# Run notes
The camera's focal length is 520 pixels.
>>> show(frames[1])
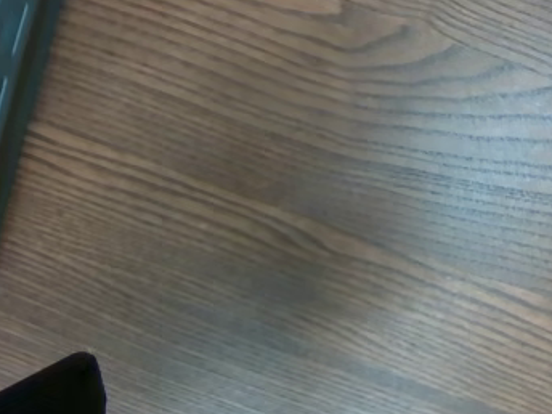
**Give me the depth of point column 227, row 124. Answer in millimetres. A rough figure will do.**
307 millimetres

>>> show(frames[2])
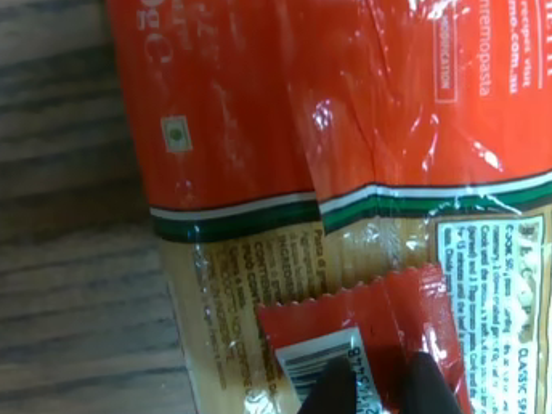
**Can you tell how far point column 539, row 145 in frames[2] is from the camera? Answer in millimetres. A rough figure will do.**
81 millimetres

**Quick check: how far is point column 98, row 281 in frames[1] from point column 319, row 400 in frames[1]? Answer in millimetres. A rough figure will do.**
148 millimetres

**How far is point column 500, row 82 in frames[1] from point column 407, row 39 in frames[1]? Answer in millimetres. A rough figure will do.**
58 millimetres

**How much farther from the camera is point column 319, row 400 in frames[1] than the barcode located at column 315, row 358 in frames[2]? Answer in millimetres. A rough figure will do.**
222 millimetres

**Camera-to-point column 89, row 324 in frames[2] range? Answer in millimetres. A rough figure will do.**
125 millimetres

